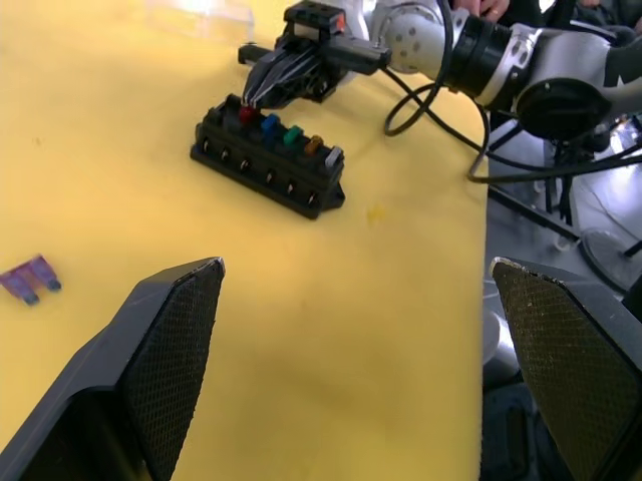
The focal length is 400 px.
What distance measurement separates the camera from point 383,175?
1.022 feet

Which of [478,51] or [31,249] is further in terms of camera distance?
[478,51]

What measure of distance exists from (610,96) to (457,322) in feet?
0.675

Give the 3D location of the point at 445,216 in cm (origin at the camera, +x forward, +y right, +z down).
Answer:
(30.3, 9.7, -1.7)

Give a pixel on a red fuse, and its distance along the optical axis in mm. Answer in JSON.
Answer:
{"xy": [243, 112], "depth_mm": 252}

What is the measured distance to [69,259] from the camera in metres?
0.194

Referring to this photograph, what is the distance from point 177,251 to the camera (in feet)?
0.701

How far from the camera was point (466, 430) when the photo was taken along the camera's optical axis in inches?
7.69

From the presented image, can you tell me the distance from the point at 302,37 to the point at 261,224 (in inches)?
5.73

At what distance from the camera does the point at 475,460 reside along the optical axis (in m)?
0.187

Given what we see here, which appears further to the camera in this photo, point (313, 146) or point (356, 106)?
point (356, 106)

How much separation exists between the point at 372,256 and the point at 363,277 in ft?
0.064

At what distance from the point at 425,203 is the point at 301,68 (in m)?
0.135

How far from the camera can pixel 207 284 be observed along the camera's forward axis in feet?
0.301

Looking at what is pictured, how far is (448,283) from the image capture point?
0.846 feet

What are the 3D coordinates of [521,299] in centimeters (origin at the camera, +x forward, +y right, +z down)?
(8.9, 4.6, 1.4)

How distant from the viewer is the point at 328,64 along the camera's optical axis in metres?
0.292
